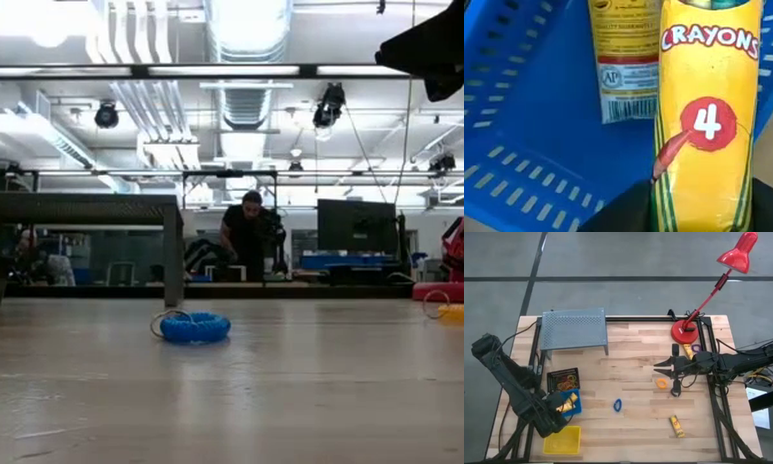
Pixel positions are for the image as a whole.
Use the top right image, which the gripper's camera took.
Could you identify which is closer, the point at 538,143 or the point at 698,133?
the point at 698,133

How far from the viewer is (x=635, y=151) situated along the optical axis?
0.192m

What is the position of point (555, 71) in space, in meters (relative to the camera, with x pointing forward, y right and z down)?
(0.190, -0.030, -0.022)

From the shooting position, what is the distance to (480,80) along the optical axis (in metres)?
0.158

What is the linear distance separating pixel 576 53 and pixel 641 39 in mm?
44

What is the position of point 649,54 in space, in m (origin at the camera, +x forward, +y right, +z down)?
(0.160, 0.014, -0.026)

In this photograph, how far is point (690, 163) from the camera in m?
0.086

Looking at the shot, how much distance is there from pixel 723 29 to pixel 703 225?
0.179ft

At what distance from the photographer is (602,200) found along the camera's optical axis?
7.53 inches

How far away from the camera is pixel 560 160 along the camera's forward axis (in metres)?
0.195

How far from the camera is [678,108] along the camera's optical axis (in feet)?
0.304

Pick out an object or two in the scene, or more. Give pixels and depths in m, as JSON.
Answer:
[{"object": "blue bin", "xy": [501, 147], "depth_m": 0.187}, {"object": "yellow crayon pack", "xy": [709, 114], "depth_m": 0.090}]

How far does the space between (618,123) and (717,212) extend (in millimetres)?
114

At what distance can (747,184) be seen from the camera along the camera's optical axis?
0.085 meters

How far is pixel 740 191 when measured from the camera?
0.272ft

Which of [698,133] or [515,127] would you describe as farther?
[515,127]

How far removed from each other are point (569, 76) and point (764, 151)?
108 millimetres

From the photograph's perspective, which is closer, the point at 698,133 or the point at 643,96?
the point at 698,133
